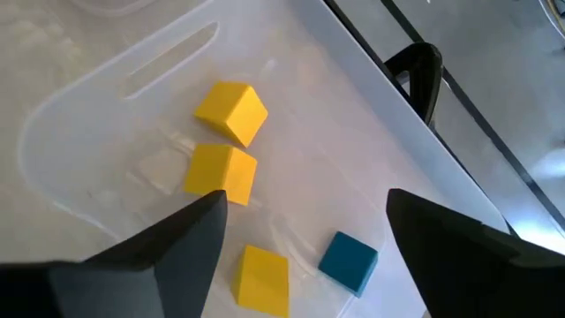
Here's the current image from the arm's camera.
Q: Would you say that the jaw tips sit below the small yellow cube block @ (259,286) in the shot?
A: no
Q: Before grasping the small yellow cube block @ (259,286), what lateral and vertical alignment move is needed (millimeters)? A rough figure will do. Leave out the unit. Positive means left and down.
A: 23, 77
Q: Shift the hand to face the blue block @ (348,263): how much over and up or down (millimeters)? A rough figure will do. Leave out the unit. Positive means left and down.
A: -36, 80
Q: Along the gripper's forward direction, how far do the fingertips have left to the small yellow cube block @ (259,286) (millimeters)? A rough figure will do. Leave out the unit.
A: 39
